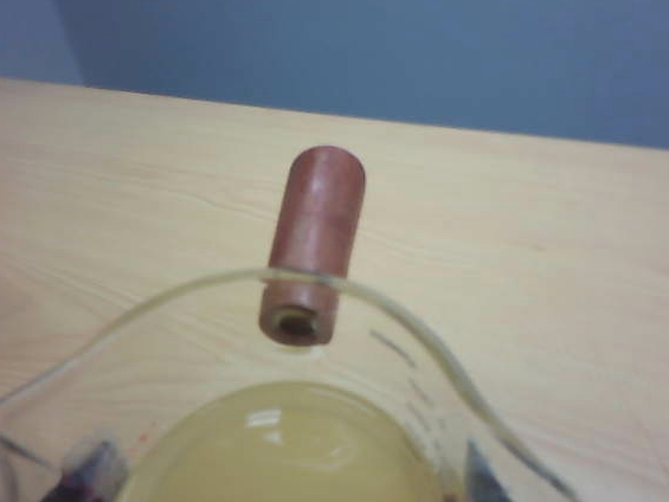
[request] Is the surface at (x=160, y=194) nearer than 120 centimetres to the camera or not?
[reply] yes
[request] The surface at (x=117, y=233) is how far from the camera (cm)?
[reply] 46.0 centimetres
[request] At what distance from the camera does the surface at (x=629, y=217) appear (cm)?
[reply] 42.5 centimetres
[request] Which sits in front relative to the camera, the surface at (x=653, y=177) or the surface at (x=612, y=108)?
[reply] the surface at (x=653, y=177)
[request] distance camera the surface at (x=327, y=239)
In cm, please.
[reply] 10.6 centimetres
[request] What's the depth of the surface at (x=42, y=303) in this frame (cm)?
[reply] 39.2 centimetres
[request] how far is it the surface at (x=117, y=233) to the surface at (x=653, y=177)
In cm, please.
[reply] 46.5 centimetres
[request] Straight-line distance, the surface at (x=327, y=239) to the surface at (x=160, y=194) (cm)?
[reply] 43.9 centimetres
